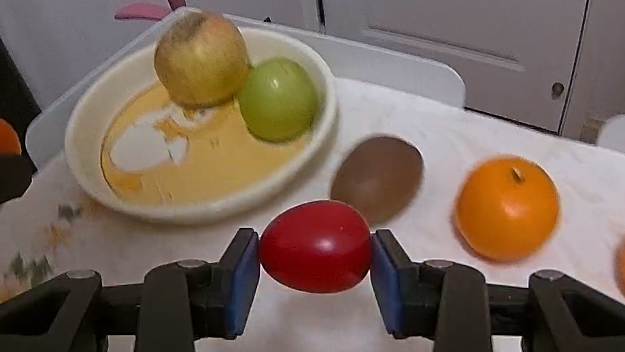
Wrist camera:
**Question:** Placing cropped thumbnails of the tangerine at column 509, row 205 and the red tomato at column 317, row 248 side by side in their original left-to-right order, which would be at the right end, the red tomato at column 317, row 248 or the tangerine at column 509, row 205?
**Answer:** the tangerine

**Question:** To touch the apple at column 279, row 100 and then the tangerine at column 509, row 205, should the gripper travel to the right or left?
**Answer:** right

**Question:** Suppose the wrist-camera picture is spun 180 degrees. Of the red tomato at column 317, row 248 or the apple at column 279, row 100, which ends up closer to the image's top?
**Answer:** the red tomato

